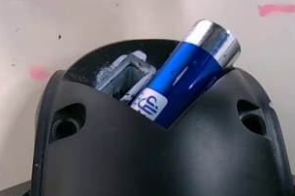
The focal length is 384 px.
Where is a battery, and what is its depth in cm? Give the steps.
Position in the image: (188, 70)
Edges: (168, 58), (204, 89)
Span in the image = √((204 − 168)² + (89 − 58)²) = 48 px
True span ≈ 1.2 cm
Depth = focal length × true span ÷ span in the image = 384 × 1.2 ÷ 48 = 9.6 cm
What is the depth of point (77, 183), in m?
0.079
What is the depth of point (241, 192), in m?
0.081
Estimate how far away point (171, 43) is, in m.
0.102
